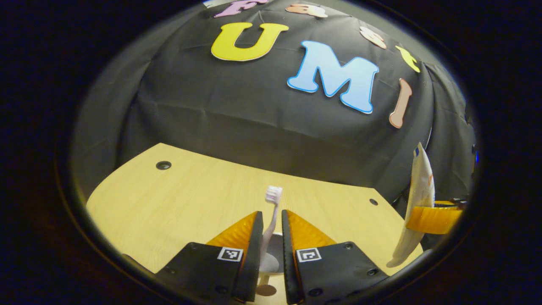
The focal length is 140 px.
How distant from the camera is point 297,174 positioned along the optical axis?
0.59 metres

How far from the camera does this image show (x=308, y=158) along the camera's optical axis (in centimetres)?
56.0

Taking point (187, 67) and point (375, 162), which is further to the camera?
point (375, 162)

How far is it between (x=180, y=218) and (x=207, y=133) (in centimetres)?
40.0

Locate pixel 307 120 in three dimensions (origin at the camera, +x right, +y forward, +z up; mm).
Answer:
(141, 504, 158)

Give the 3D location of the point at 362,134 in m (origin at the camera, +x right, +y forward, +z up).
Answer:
(0.407, 0.499, 0.106)

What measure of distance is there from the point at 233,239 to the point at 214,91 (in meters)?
0.55

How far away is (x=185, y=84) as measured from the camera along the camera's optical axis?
42.2cm

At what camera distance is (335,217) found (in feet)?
1.18

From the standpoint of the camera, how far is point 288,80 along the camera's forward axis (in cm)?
45.5

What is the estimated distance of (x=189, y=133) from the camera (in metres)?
0.51

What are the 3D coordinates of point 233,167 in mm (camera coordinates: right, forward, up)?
(-146, 505, -53)

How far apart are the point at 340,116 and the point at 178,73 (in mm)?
765

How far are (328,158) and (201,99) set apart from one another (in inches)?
23.81

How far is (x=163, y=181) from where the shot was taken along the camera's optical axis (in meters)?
0.29

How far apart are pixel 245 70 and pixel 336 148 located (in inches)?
20.64

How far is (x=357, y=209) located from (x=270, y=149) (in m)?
0.45

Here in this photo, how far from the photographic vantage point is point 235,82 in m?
0.44

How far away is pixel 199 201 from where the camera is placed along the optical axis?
29.0cm

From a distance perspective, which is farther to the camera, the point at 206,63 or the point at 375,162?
the point at 375,162
